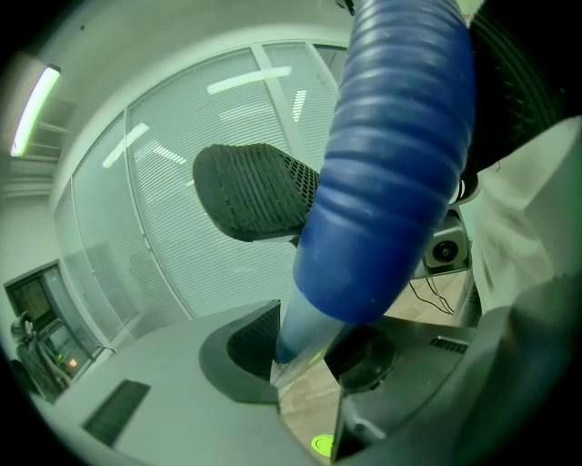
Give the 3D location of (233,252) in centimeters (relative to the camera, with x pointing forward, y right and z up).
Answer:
(86.7, -40.2, -13.5)

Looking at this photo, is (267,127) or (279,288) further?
(279,288)

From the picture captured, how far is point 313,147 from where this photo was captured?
31.94 inches

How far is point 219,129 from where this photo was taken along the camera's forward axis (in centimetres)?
70.2

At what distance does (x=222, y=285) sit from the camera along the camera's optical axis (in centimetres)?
89.9

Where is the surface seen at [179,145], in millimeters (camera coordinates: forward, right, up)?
(670, -765, 588)

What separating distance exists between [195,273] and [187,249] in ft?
0.606

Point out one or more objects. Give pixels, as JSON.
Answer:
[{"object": "blue grip", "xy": [390, 165]}]

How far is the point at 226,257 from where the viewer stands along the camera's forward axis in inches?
34.13

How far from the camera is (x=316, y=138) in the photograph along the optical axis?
0.801m

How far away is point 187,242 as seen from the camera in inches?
31.69

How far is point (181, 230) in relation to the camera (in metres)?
0.782

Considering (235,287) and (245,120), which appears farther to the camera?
(235,287)

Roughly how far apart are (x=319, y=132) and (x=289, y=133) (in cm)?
20.5

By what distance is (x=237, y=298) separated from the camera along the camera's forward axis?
3.069ft

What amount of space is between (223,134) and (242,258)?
834 millimetres

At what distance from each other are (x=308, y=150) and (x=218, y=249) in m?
0.884
